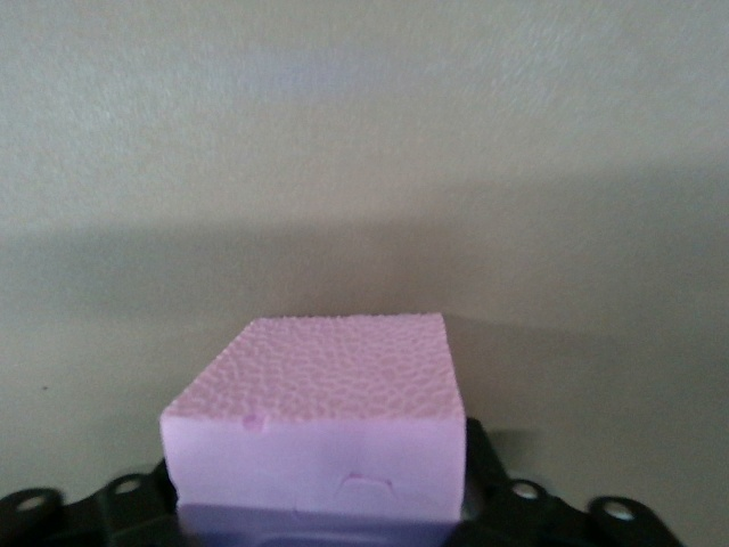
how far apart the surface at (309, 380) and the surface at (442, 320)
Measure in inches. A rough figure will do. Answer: Roughly 2 inches.
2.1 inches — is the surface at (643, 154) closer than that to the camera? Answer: nope
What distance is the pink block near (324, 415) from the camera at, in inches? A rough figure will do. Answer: It's 3 inches away.
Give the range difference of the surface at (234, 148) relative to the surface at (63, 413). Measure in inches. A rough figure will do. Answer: Close to -1 inch.
